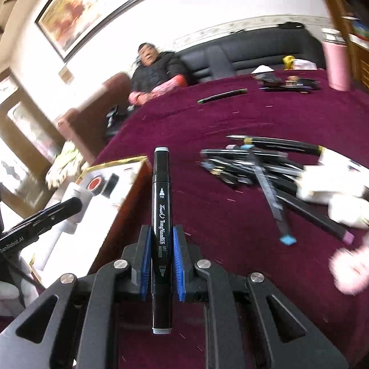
<question>Checking: how far is the surface at (163,214) from my camera right now (meters)? Answer in JSON.</question>
<answer>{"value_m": 0.110}</answer>
<question>How far away from the viewer does the single pen at (221,95) sit (meters)? Answer in JSON.</question>
<answer>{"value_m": 0.441}</answer>
<question>Which is nearer in depth, the surface at (192,75) or the black art marker at (161,227)? Answer in JSON.</question>
<answer>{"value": "black art marker at (161,227)"}</answer>
<question>Measure how far the black art marker at (161,227) and the single pen at (221,95) are from each other. [meters] Answer in JSON.</question>
<answer>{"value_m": 0.449}</answer>
<question>Depth check: is the surface at (278,242) in front of the surface at (100,62) from the camera's point of view? Answer in JSON.</question>
<answer>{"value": true}</answer>
